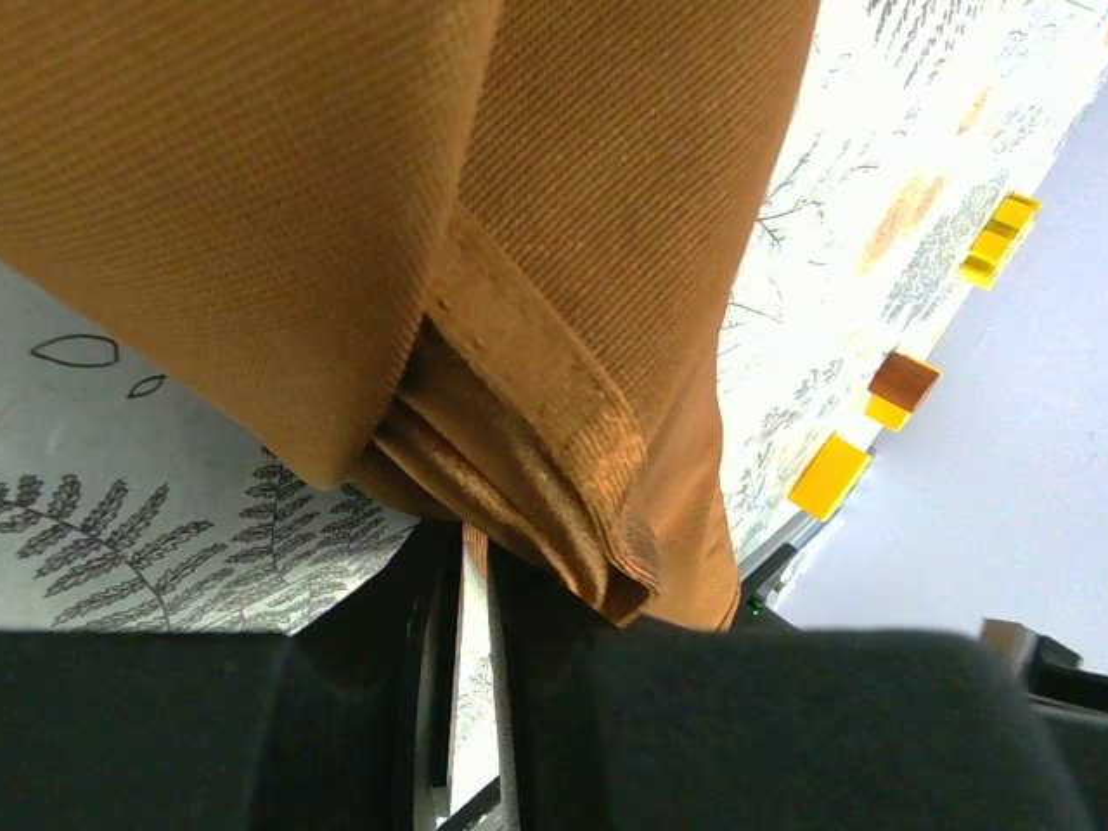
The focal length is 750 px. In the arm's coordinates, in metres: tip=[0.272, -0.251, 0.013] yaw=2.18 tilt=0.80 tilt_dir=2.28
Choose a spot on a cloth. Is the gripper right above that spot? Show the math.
Cloth: at (395, 208)
Spot straight below the gripper: (453, 505)
Gap right in the picture ≈ -0.025 m
Gap up in the picture ≈ 0.086 m
Picture right, in the arm's axes = (cos(yaw), sin(yaw)) = (cos(2.18), sin(2.18)) = (-0.572, 0.820)
Picture up, in the arm's axes = (-sin(yaw), cos(yaw)) = (-0.820, -0.572)
Move = gap right * picture right + gap up * picture up = -0.025 * (-0.572, 0.820) + 0.086 * (-0.820, -0.572) = (-0.056, -0.070) m
Goal = tip + move = (0.272, -0.251) + (-0.056, -0.070) = (0.216, -0.321) m
Length of the move = sqrt((-0.056)^2 + (-0.070)^2) = 0.090 m
Lined up (within 0.02 m)? 0.090 >= 0.02, so no
